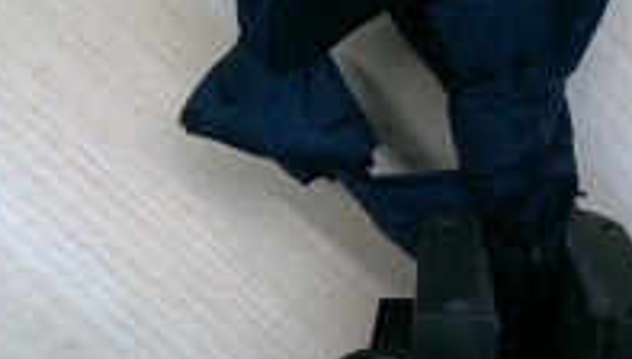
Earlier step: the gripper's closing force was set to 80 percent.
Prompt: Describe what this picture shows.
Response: A dark gripper holds a crumpled, looped piece of dark blue cloth above a pale surface with fine diagonal streaks.

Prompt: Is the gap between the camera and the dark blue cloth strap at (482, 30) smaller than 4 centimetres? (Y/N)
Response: N.

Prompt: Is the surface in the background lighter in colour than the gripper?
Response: Yes, the surface is much lighter than the gripper.

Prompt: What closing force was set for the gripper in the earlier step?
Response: 80 percent

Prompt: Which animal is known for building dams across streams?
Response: The beaver

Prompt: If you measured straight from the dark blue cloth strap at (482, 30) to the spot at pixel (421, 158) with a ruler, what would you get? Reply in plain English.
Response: It's about 4.0 centimetres.

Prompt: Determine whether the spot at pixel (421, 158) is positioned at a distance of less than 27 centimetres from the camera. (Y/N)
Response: Y.

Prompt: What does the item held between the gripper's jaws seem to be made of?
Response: Fabric

